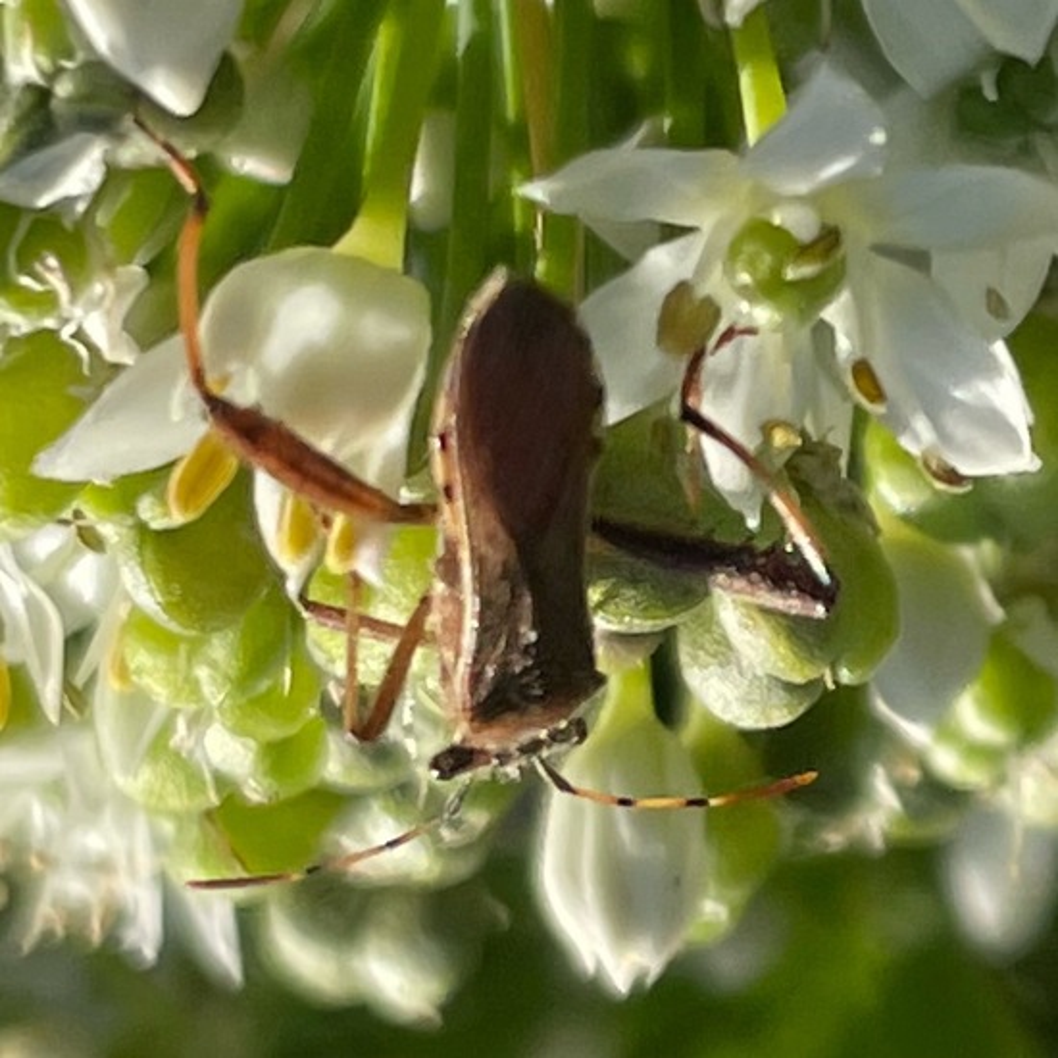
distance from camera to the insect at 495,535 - 8.5 centimetres
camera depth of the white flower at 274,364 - 8.3 centimetres
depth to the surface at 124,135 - 8.4 centimetres
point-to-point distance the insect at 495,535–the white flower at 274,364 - 0.7 centimetres
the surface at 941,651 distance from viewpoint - 9.7 centimetres
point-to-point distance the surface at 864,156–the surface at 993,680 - 2.4 centimetres
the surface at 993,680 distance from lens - 10.1 centimetres
